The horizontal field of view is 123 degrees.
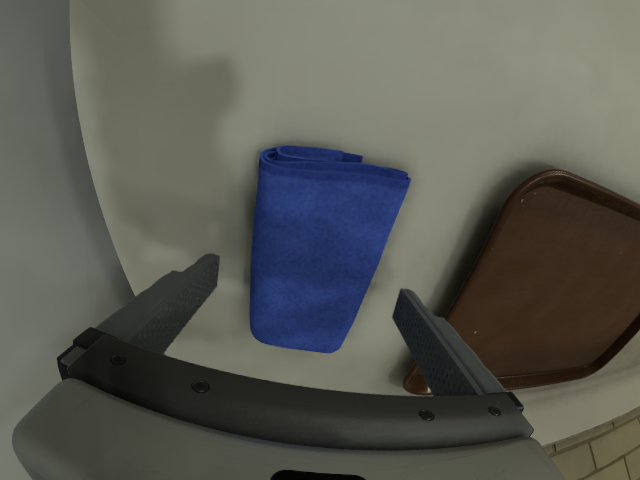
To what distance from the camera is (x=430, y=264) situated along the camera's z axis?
22.7 cm

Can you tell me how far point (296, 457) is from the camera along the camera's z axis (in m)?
0.048

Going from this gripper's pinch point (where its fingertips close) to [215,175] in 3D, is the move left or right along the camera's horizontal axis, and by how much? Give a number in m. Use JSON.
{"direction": "left", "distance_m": 0.064}

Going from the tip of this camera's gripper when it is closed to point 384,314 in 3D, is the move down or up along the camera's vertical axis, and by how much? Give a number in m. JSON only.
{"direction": "down", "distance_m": 0.035}

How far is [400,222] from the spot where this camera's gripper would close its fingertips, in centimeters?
8.0

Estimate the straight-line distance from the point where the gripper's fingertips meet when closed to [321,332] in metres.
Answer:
0.076

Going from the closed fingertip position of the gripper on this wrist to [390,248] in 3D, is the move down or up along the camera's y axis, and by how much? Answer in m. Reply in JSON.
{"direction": "up", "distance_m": 0.028}

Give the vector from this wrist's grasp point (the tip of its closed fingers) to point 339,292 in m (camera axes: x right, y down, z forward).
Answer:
(0.023, 0.007, 0.024)

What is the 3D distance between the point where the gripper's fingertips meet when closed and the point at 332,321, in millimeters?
62

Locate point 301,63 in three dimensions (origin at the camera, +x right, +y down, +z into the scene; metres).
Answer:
(-0.010, -0.100, 0.148)

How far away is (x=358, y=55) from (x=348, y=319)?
0.656 feet

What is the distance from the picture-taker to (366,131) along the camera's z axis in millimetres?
170

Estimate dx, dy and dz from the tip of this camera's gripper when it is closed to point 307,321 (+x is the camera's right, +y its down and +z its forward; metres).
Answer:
(-0.003, 0.037, 0.049)

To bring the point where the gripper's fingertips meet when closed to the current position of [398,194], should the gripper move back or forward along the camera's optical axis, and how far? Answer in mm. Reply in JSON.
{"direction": "back", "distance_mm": 28}

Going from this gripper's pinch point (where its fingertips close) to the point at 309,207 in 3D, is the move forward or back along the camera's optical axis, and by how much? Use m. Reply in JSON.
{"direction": "back", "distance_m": 0.022}

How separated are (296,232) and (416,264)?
0.331ft

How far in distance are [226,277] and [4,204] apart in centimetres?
23.8

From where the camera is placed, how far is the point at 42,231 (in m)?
0.219

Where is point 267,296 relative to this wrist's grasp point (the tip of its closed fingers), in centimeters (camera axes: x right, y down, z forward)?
(-3.4, 1.1, 2.5)

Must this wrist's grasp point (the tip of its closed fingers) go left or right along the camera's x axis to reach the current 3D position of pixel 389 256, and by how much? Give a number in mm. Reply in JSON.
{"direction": "right", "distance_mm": 62}
